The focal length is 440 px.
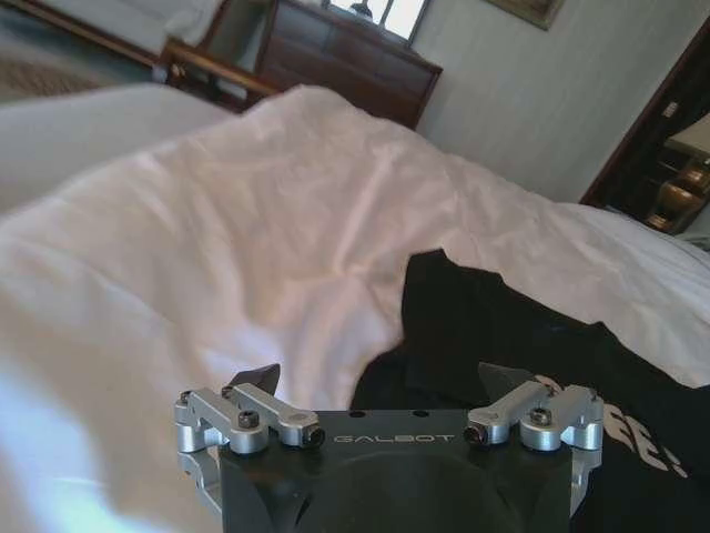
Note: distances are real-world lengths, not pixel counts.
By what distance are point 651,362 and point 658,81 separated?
3.445 metres

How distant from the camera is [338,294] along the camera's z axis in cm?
40.8

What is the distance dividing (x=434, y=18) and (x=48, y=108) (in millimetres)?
2865

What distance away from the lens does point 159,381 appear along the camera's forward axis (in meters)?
0.262

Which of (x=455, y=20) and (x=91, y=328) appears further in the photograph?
(x=455, y=20)

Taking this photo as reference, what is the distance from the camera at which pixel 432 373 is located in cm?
36.3

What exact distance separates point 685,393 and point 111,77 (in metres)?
3.272

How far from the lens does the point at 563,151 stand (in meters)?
3.434

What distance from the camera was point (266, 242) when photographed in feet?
1.499

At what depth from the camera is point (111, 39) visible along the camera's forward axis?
2603 millimetres

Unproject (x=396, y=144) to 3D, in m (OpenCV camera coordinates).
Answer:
(0.108, -0.339, 1.171)

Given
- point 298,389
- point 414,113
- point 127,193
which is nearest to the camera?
point 298,389

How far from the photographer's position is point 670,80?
304.2 centimetres

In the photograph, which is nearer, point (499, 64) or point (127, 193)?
point (127, 193)

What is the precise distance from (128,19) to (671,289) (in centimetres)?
306.5

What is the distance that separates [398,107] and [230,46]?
3.819 feet

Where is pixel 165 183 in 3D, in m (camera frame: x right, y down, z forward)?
(-0.182, -0.084, 0.418)

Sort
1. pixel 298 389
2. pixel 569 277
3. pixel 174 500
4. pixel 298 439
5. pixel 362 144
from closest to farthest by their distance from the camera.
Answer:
pixel 298 439 → pixel 174 500 → pixel 298 389 → pixel 569 277 → pixel 362 144

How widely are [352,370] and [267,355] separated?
2.77 inches

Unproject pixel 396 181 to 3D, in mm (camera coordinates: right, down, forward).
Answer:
(80, -179, 867)

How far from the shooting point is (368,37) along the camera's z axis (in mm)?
2745

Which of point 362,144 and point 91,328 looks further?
point 362,144

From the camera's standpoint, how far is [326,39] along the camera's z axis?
2767 millimetres
